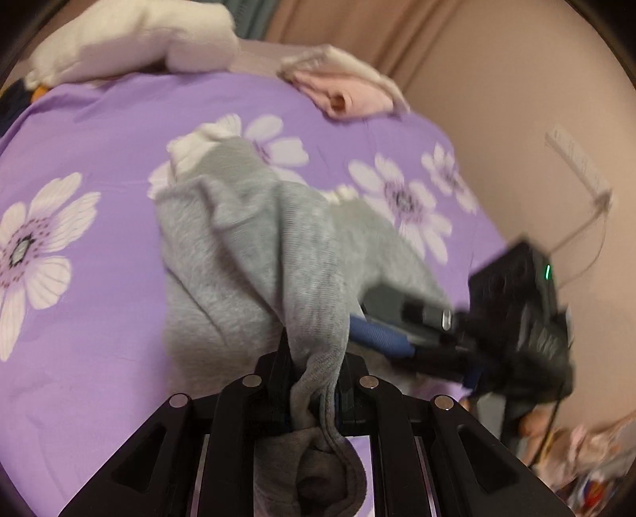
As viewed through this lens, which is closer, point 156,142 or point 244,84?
point 156,142

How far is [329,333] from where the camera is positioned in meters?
0.086

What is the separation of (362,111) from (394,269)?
370 millimetres

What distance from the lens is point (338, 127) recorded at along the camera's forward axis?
0.431 m

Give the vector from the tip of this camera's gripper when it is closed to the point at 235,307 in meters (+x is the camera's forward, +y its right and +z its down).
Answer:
(0.010, -0.049, -0.014)

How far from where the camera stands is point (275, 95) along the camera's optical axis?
1.274 feet

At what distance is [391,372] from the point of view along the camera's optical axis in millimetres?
163

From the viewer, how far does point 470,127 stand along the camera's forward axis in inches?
34.21

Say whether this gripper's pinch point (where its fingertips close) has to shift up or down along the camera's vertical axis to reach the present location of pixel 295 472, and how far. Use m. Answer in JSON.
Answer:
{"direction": "down", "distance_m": 0.041}

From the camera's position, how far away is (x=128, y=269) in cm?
17.5

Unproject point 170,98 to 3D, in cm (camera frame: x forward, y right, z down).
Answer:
(29.3, -26.0, -31.0)

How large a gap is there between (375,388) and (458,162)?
127.2 centimetres

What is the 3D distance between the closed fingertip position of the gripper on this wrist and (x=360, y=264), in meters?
0.136

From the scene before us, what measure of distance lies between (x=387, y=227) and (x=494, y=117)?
107.5 centimetres

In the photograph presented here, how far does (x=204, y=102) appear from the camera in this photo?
1.071 ft

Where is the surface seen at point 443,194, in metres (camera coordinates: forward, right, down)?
(0.509, 0.300, -0.188)

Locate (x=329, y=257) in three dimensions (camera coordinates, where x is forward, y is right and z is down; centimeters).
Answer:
(9.7, 0.5, -0.6)

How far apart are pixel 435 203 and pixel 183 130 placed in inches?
19.71

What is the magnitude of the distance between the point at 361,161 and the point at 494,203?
2.752 feet

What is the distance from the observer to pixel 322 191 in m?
0.337

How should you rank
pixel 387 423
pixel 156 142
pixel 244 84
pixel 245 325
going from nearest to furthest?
pixel 387 423 → pixel 245 325 → pixel 156 142 → pixel 244 84

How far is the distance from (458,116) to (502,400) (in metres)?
1.325

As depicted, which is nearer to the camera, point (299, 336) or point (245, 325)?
point (299, 336)

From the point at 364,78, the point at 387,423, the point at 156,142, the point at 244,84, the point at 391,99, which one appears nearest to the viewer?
the point at 387,423

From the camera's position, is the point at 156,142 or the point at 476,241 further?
the point at 476,241

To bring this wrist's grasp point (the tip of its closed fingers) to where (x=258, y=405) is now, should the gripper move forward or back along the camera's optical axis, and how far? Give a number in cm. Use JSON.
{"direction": "back", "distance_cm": 6.0}

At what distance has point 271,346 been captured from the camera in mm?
138
